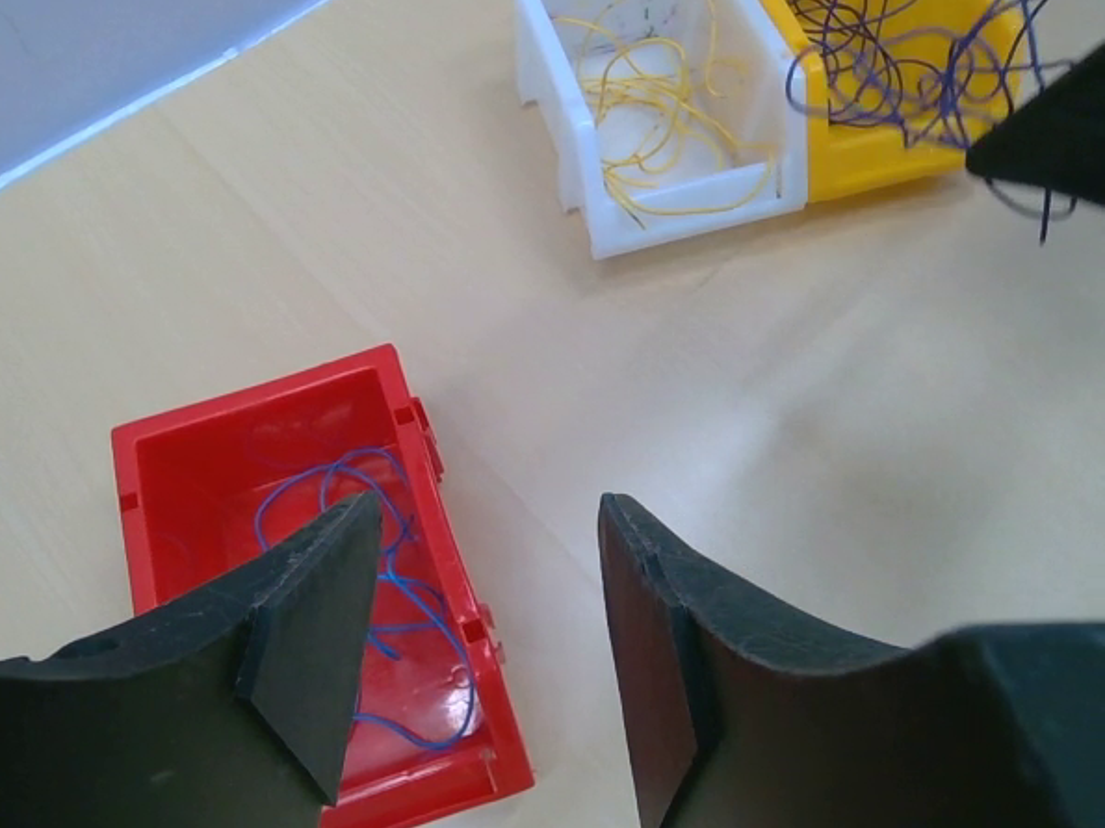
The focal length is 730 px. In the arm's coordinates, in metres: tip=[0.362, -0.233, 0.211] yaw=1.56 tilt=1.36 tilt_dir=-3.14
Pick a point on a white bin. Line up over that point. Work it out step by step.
White bin: at (753, 58)
Going straight down, the gripper lands at: (525, 661)
Gap right in the picture ~ 0.126 m
Gap up in the picture ~ 0.290 m
Picture right, in the arm's axes = (cos(yaw), sin(yaw)) = (cos(1.56), sin(1.56)) = (0.011, 1.000)
Picture up, in the arm's axes = (-sin(yaw), cos(yaw)) = (-1.000, 0.011)
Move = gap right * picture right + gap up * picture up = 0.126 * (0.011, 1.000) + 0.290 * (-1.000, 0.011) = (-0.289, 0.129) m
Goal = tip + move = (0.362, -0.233) + (-0.289, 0.129) = (0.073, -0.104) m
Distance to move = sqrt((-0.289)**2 + 0.129**2) = 0.316 m
Already lined up (within 0.02 m)? 0.316 >= 0.02, so no
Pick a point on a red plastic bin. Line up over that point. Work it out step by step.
Red plastic bin: at (199, 466)
Going straight down, the gripper lands at: (525, 661)
Gap right in the picture ~ -0.140 m
Gap up in the picture ~ 0.075 m
Picture right, in the arm's axes = (cos(yaw), sin(yaw)) = (cos(1.56), sin(1.56)) = (0.011, 1.000)
Picture up, in the arm's axes = (-sin(yaw), cos(yaw)) = (-1.000, 0.011)
Move = gap right * picture right + gap up * picture up = -0.140 * (0.011, 1.000) + 0.075 * (-1.000, 0.011) = (-0.077, -0.139) m
Goal = tip + move = (0.362, -0.233) + (-0.077, -0.139) = (0.285, -0.372) m
Distance to move = sqrt((-0.077)**2 + (-0.139)**2) = 0.159 m
Already lined up (within 0.02 m)? 0.159 >= 0.02, so no
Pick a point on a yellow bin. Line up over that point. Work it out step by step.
Yellow bin: at (851, 160)
Going straight down, the gripper lands at: (525, 661)
Gap right in the picture ~ 0.176 m
Gap up in the picture ~ 0.244 m
Picture right, in the arm's axes = (cos(yaw), sin(yaw)) = (cos(1.56), sin(1.56)) = (0.011, 1.000)
Picture up, in the arm's axes = (-sin(yaw), cos(yaw)) = (-1.000, 0.011)
Move = gap right * picture right + gap up * picture up = 0.176 * (0.011, 1.000) + 0.244 * (-1.000, 0.011) = (-0.242, 0.179) m
Goal = tip + move = (0.362, -0.233) + (-0.242, 0.179) = (0.120, -0.054) m
Distance to move = sqrt((-0.242)**2 + 0.179**2) = 0.301 m
Already lined up (within 0.02 m)? 0.301 >= 0.02, so no
